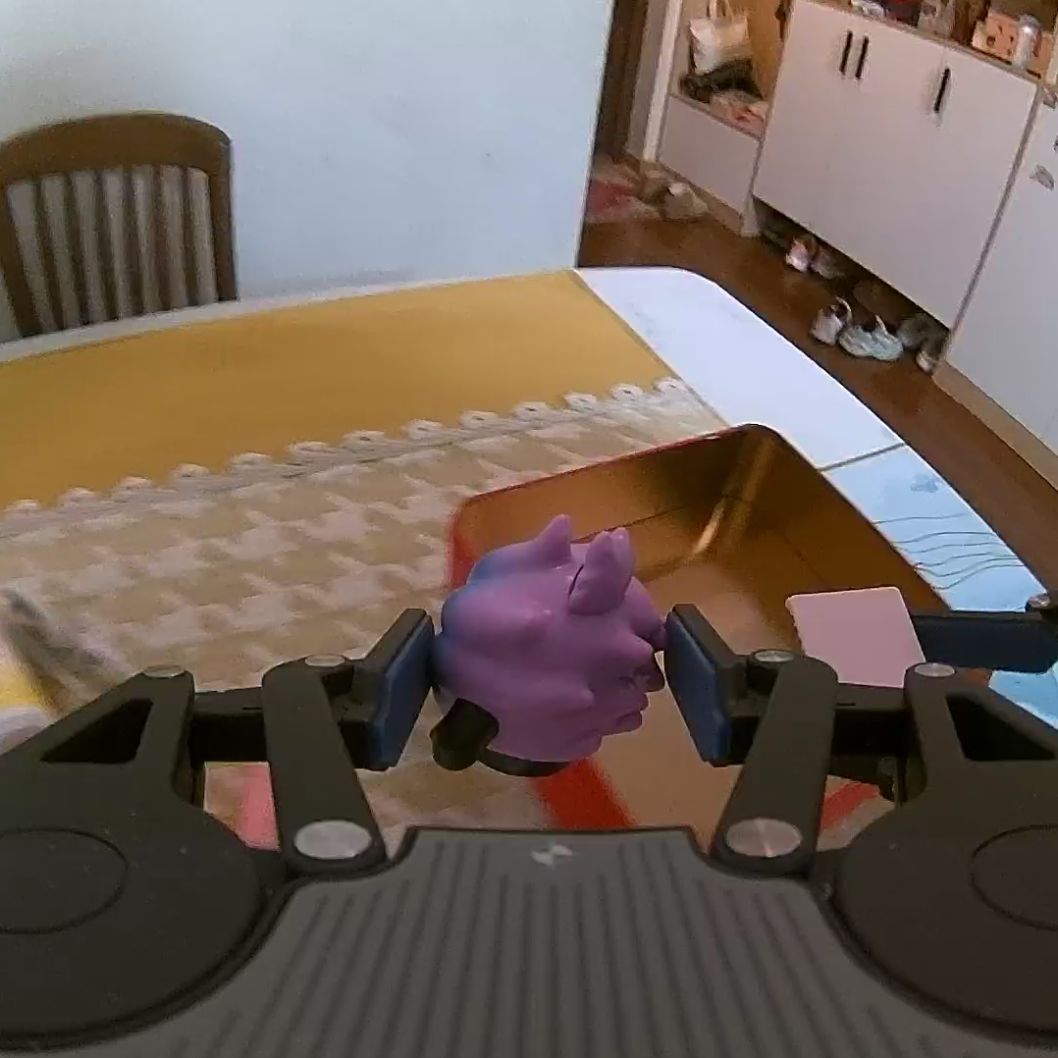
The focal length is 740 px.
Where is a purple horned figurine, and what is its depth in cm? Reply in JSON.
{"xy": [548, 639], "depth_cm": 12.6}
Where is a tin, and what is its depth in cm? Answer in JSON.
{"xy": [764, 452], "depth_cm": 37.2}
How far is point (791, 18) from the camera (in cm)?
209.9
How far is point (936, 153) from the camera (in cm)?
178.5
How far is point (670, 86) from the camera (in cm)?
278.9
